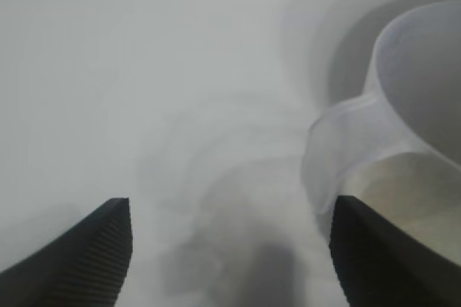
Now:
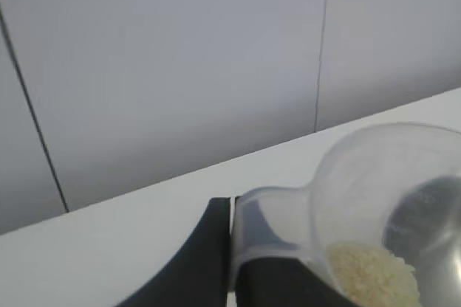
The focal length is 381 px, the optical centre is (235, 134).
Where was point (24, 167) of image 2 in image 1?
out of view
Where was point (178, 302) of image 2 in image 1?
on the gripper
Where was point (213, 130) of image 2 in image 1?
out of view
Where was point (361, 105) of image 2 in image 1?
out of view
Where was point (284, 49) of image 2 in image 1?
out of view
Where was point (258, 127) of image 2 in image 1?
out of view
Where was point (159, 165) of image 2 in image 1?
out of view
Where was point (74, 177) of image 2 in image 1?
out of view
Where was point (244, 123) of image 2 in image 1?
out of view
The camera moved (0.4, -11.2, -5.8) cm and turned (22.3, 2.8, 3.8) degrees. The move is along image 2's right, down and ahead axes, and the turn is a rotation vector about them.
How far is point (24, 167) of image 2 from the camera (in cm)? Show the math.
In image 1: out of view, so can't triangulate
Depth ≈ 46.1 cm
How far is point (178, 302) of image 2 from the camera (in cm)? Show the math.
In image 1: it moves with the camera, so can't triangulate
Depth ≈ 6.4 cm
